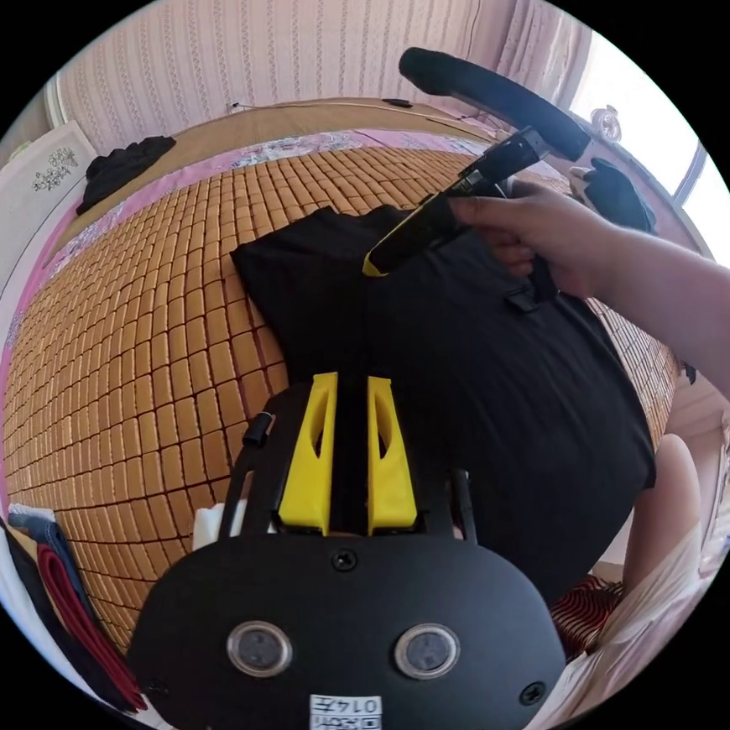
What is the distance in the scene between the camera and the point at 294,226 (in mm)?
278

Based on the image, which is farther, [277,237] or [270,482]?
[277,237]

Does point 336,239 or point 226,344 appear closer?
point 226,344

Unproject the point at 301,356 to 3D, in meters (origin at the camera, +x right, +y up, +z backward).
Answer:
(-0.059, 0.008, -0.213)

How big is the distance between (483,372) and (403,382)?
0.089m

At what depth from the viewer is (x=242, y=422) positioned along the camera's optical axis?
7.39 inches

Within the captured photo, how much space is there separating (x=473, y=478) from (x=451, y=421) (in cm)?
5.7

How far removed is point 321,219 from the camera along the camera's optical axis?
0.287 metres

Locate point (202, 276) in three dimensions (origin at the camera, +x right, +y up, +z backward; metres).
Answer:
(-0.204, 0.115, -0.245)

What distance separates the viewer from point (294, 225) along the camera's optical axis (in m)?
0.278

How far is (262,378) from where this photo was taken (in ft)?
0.667

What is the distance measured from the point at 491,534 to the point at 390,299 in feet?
0.849

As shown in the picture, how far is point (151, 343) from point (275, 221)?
235 millimetres

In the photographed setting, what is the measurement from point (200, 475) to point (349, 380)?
0.162 meters

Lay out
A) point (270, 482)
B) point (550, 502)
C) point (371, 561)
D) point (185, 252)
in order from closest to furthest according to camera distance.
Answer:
point (371, 561), point (270, 482), point (550, 502), point (185, 252)

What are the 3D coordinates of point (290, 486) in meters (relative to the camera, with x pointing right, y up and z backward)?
(-0.023, -0.037, -0.065)

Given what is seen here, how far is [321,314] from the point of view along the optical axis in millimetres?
232

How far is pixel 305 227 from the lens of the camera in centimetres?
27.8

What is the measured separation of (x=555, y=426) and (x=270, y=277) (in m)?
0.365

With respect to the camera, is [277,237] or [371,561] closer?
[371,561]

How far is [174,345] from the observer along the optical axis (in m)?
0.205

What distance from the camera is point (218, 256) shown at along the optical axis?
0.843ft

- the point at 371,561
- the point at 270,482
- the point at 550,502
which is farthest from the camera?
the point at 550,502
